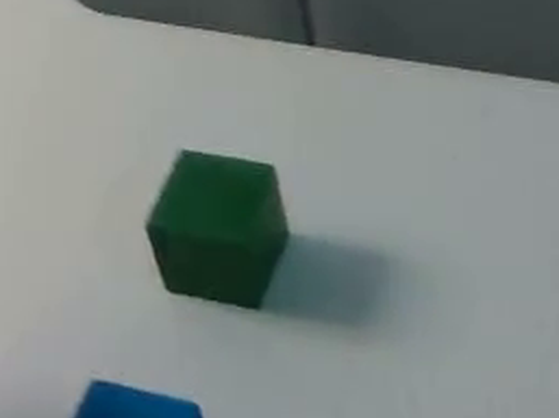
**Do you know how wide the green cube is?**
67 mm.

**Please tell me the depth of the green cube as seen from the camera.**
615 mm.

